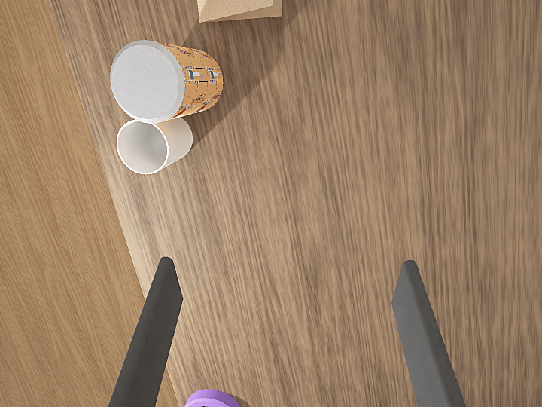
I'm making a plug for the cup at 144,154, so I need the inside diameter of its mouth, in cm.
5.3 cm.

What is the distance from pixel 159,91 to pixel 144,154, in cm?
13.7 cm.

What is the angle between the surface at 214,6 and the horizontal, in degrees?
35 degrees.

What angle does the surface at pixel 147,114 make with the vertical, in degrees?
88 degrees.

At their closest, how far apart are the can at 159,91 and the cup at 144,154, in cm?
1.1 cm.

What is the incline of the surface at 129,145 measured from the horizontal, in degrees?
90 degrees.

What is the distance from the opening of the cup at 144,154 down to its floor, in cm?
6.7 cm.

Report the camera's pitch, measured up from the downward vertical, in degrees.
21 degrees.

